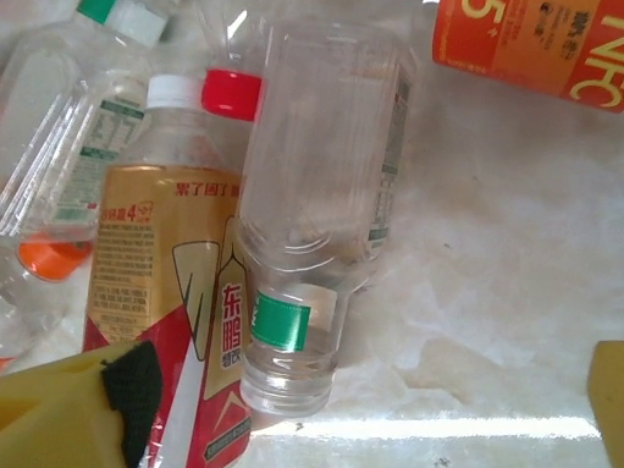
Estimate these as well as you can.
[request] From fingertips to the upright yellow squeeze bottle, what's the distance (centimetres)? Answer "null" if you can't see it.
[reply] null
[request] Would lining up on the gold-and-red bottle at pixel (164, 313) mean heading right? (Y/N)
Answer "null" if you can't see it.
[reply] N
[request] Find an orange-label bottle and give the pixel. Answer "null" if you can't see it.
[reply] (561, 15)
